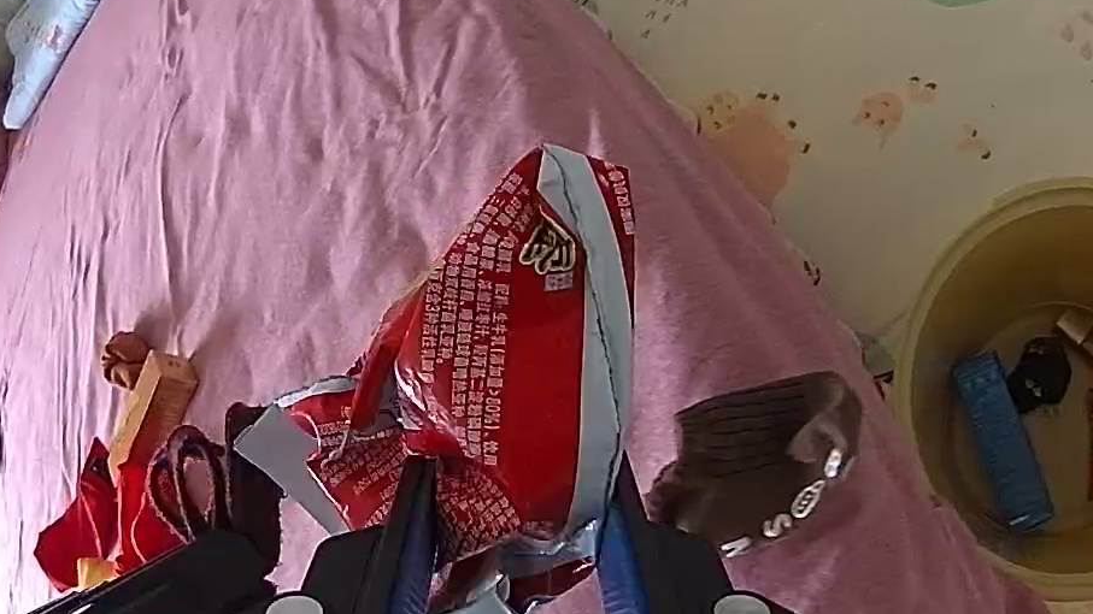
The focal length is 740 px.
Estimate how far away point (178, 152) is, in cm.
69.6
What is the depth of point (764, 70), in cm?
89.9
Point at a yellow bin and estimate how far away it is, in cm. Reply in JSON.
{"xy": [1053, 249], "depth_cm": 49.3}
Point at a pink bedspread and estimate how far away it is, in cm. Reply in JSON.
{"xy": [317, 54], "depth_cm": 57.1}
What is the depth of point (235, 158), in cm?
61.1
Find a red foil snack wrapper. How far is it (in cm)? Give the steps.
Location: (498, 370)
Edges: (416, 288), (611, 483)
Size in the image = sqrt((611 - 416)**2 + (483 - 288)**2) = 276 px
Actual size ~ 4.1 cm
Distance = focal length * actual size / size in the image = 740 * 4.1 / 276 = 11.0 cm
